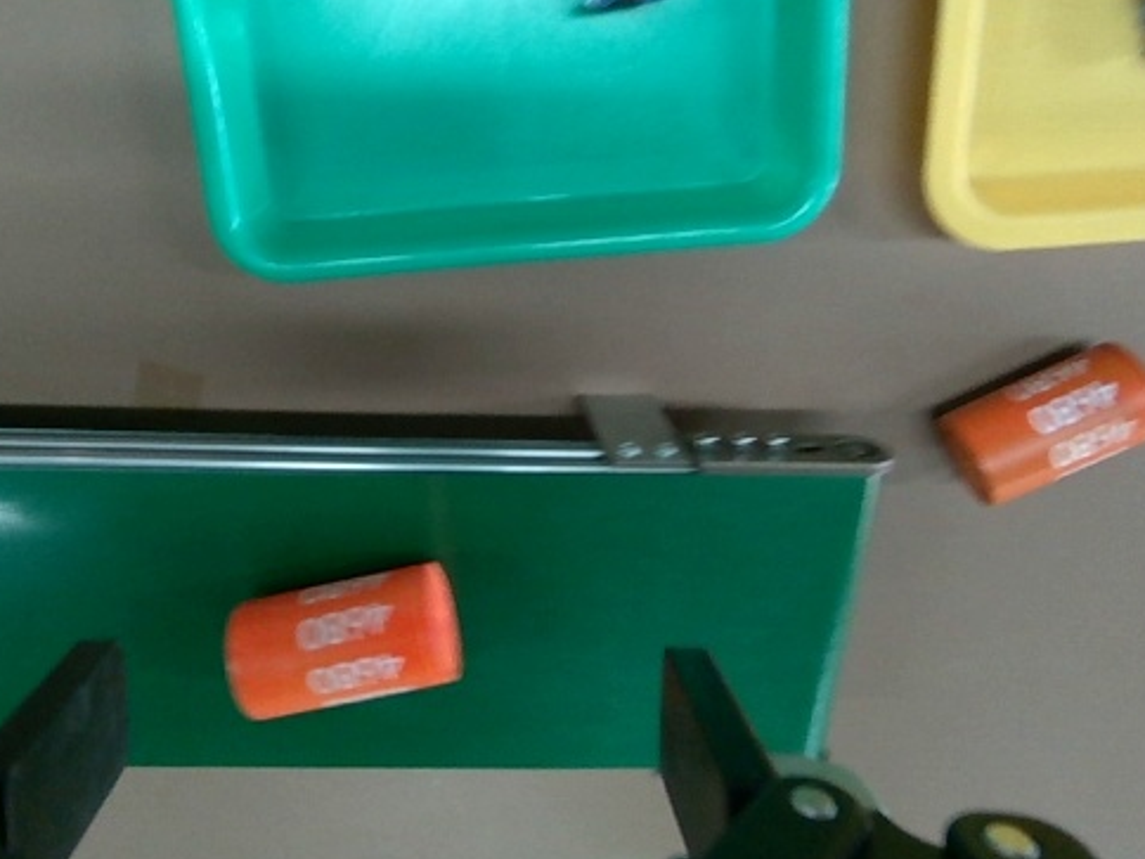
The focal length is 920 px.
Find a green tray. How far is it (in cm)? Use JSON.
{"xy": [412, 107], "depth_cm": 37.6}
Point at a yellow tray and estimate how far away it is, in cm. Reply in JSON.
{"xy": [1068, 138], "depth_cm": 38.4}
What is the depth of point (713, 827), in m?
0.117
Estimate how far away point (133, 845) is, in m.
0.512
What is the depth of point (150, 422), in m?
0.423
